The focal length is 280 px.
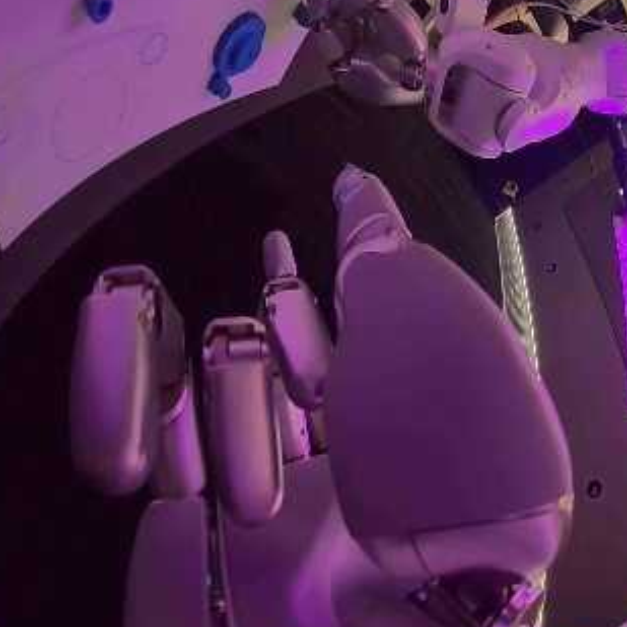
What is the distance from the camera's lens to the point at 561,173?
69.43 inches

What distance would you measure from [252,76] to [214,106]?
2.68 inches

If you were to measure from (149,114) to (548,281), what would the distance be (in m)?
2.265

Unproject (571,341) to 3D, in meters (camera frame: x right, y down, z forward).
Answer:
(1.548, 0.169, 1.171)

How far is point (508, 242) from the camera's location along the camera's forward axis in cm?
208.3

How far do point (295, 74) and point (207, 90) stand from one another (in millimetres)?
247

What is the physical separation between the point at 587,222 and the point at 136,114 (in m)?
2.515

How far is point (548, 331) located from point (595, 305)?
34.8cm

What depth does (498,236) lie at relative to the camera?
7.382 feet

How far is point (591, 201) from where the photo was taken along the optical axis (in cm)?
133.8

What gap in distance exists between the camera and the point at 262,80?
34.1cm

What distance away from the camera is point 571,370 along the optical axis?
110.6 centimetres

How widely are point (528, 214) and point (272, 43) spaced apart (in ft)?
8.955

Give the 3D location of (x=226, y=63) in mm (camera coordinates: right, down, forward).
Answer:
(-96, -198, 226)

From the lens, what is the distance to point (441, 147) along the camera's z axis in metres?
1.963

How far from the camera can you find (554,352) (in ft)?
4.100

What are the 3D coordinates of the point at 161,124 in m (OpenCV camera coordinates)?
(-0.163, -0.151, 0.235)

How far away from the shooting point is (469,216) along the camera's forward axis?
198.3 centimetres
